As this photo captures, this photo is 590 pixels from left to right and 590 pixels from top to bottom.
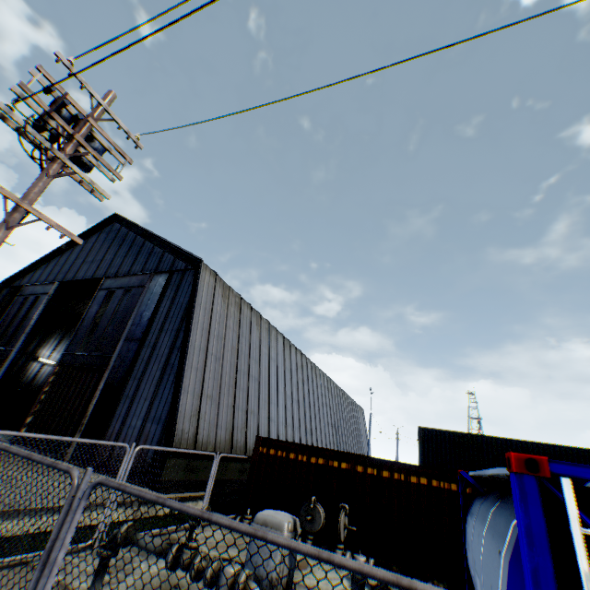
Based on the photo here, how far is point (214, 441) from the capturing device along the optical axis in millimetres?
14352

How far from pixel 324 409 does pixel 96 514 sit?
86.8 feet

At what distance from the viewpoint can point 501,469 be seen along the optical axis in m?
3.41

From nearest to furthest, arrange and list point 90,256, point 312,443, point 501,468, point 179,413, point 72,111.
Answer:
point 501,468 → point 72,111 → point 179,413 → point 90,256 → point 312,443

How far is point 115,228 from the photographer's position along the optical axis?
2392 cm

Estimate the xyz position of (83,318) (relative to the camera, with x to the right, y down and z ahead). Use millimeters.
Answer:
(-13649, 1517, 19031)

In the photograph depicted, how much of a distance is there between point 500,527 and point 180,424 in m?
11.9

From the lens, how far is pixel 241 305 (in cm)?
2005

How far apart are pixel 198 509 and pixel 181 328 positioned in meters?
13.9

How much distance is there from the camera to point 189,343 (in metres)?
14.2

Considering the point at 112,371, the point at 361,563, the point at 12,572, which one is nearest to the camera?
the point at 361,563

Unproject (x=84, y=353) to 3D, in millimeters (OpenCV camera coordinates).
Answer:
(-12228, 3398, 17125)

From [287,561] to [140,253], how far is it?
778 inches

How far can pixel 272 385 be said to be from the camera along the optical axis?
21734mm

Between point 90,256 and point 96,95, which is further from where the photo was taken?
point 90,256

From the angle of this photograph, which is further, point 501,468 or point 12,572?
point 12,572

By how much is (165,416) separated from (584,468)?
14159 mm

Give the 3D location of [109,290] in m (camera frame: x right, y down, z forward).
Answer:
(-12.25, -0.27, 19.45)

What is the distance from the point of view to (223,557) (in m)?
7.69

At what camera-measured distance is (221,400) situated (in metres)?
15.7

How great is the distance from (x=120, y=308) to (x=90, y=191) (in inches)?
516

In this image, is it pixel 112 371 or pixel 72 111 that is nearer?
pixel 72 111

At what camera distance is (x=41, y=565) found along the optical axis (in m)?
2.83
